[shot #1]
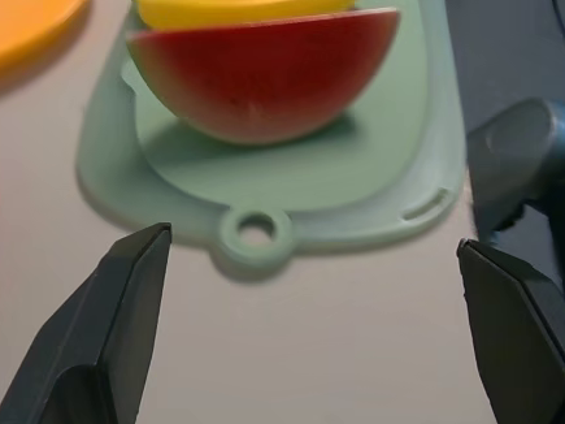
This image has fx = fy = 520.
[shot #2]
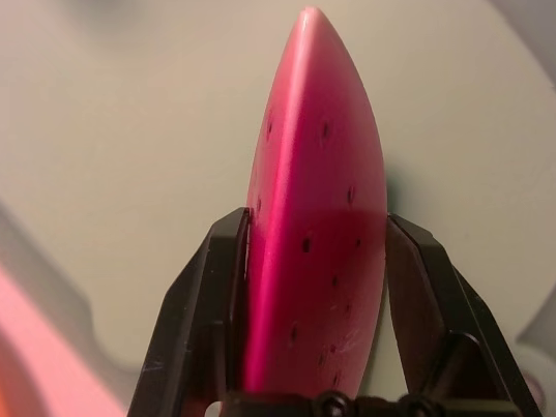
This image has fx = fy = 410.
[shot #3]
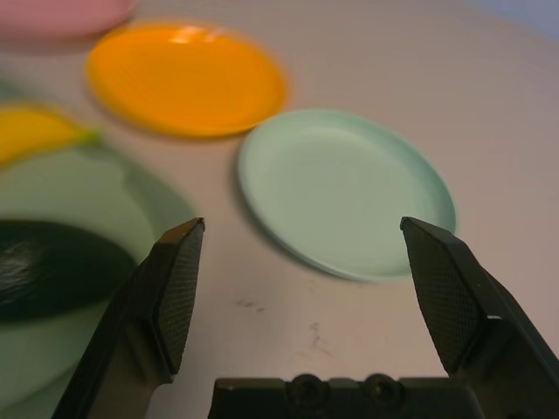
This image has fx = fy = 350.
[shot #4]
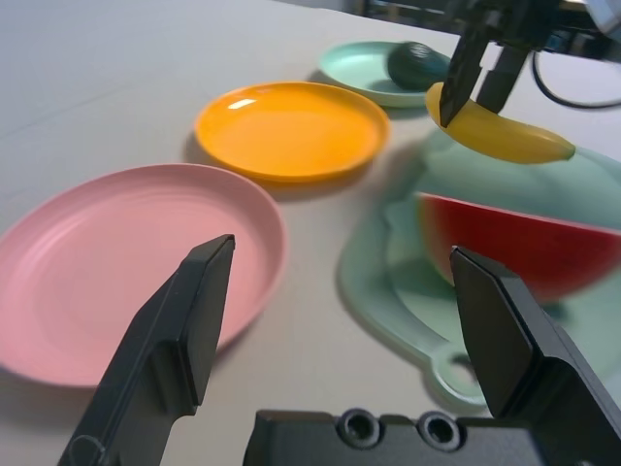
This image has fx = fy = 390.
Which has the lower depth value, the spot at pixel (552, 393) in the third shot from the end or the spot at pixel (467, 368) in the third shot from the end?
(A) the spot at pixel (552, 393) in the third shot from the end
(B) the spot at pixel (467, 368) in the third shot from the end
B
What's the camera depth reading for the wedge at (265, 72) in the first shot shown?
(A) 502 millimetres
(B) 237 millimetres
B
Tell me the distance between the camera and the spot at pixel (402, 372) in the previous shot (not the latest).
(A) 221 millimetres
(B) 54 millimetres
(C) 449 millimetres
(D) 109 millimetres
A
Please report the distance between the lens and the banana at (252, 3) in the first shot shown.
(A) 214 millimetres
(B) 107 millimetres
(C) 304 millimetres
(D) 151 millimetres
C
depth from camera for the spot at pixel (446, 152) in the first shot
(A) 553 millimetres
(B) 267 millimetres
B
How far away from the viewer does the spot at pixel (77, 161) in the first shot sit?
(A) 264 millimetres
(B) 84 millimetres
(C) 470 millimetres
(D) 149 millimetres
A
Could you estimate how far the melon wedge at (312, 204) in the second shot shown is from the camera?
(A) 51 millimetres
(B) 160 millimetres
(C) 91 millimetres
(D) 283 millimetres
C
